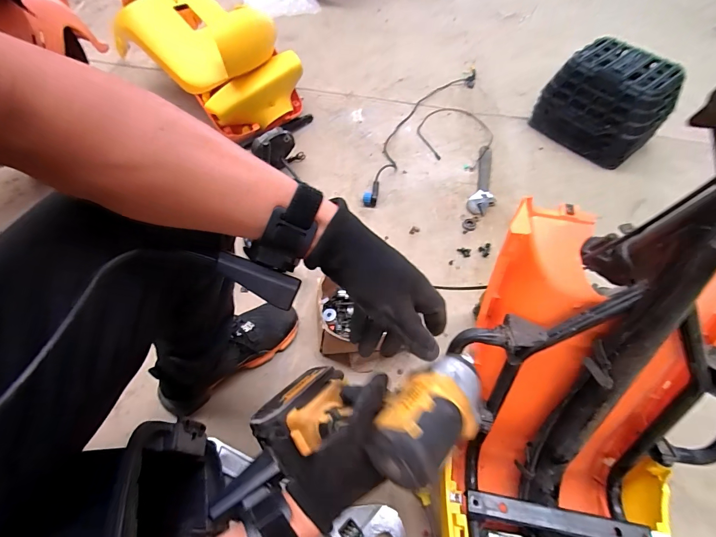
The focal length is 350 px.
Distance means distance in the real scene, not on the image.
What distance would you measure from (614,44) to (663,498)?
1164mm

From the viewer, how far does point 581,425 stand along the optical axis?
424 millimetres

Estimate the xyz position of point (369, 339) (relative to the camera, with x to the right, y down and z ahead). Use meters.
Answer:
(0.012, 0.072, 0.358)

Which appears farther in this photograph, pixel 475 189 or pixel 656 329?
pixel 475 189

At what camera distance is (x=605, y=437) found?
523mm

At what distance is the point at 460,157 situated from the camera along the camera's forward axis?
1055 millimetres

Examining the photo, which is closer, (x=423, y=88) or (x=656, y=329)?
(x=656, y=329)

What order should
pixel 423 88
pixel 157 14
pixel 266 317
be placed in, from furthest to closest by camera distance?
pixel 423 88, pixel 157 14, pixel 266 317

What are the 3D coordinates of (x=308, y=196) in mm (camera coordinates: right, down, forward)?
(-37, -54, 262)

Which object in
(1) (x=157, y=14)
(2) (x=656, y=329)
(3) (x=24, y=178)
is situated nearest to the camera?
(2) (x=656, y=329)

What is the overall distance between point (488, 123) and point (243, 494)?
4.056 feet

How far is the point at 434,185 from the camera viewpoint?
97.7cm

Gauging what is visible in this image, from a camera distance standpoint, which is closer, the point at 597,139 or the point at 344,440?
the point at 344,440

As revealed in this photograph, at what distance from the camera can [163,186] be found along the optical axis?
22.7 cm

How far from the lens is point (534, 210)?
1.359 feet

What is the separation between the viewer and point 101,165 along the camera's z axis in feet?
0.701

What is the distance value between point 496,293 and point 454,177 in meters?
0.624

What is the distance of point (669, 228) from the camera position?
322mm

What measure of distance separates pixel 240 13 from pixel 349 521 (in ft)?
4.059

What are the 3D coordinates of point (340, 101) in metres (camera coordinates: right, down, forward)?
(-0.061, -0.583, 1.214)

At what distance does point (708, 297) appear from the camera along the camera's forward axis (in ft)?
1.340

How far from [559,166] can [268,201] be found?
104.6 centimetres

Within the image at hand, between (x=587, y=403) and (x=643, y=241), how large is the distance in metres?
0.195
